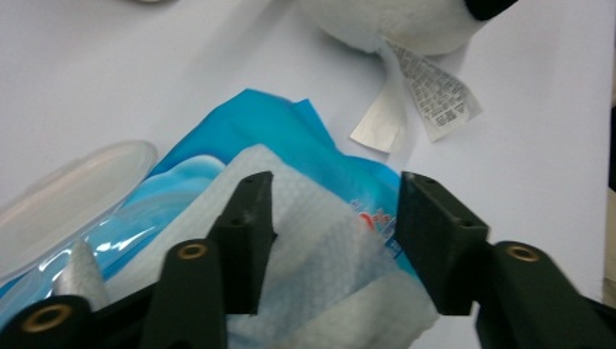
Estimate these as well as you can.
If I drew a straight line from point (170, 114) to the white wipe located at (320, 246), how long would it be? A rough figure will do.
=> About 170mm apart.
Please tell me the depth of the white wipe located at (320, 246) as seen from the camera. A rough figure will do.
=> Around 95mm.
Need depth of point (500, 175) from the camera. A rough figure will do.
=> Its depth is about 191mm.
What depth would a depth sensor at the camera report for point (130, 250)? A rough figure will do.
=> About 106mm from the camera.
At what distance from the camera does point (170, 114) appear? A rough figure will do.
=> 217mm from the camera.
